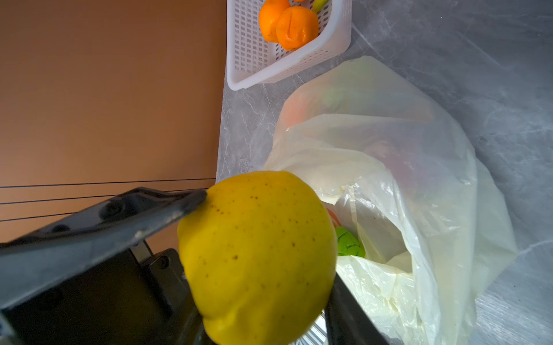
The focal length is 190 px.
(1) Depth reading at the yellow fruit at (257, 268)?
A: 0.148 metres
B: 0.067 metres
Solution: B
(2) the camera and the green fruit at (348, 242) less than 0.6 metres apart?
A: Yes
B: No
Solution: A
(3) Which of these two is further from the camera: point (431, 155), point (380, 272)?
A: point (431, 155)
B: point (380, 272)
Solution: B
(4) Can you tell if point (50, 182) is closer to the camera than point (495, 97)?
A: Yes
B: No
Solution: B
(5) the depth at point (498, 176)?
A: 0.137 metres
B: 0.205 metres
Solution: B
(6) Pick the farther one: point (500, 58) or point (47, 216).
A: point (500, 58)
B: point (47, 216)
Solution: B
